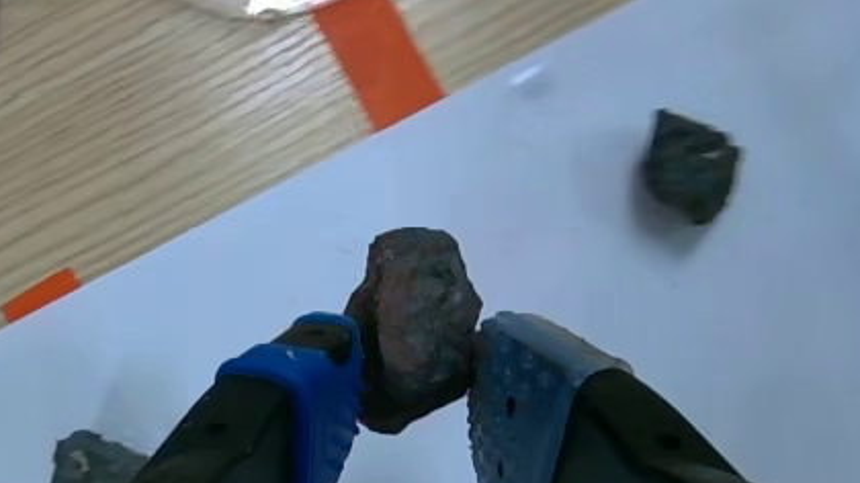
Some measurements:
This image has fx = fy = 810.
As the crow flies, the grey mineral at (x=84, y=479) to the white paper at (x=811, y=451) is 6.9 inches.
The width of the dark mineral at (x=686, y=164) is 0.8 inches.
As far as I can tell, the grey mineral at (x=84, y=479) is 6.9 inches from the camera.
